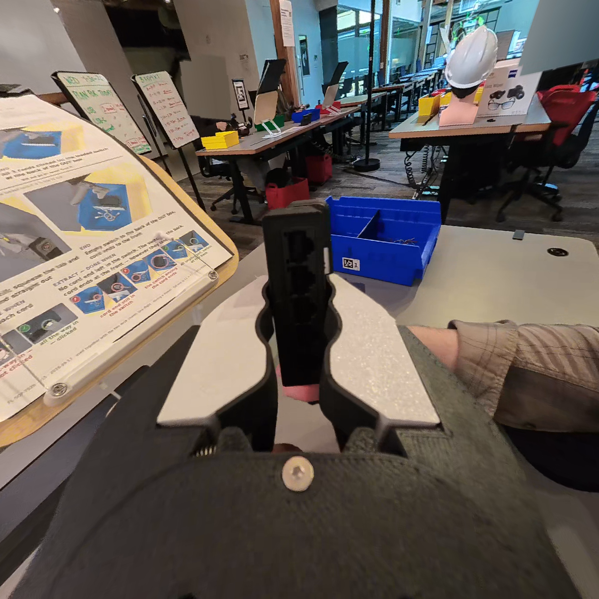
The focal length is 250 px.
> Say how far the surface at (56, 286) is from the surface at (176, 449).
Around 316 mm.
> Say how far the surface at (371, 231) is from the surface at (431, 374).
Around 605 mm.
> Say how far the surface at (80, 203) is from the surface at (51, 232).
Around 50 mm.
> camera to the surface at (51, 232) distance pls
The camera is 280 mm from the surface at (51, 232).
